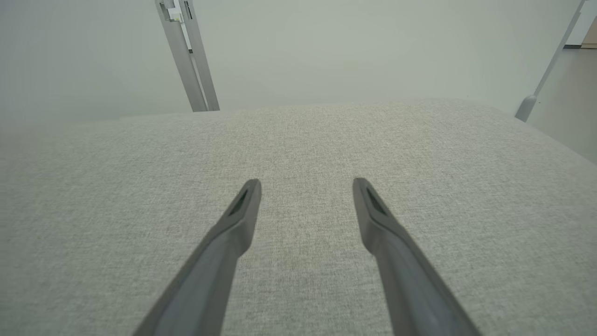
[INFO] camera depth of the spot at (363, 22): 52.9cm.
[INFO] nearer of the spot at (182, 235) and the spot at (148, 35): The spot at (182, 235).
[INFO] measured distance the spot at (293, 271) to the spot at (67, 147): 31.6cm.
[INFO] the spot at (293, 271) distance to camera: 13.6cm.
[INFO] camera depth of the spot at (218, 91): 61.4cm.
[INFO] distance from camera to the spot at (67, 147): 26.7cm.
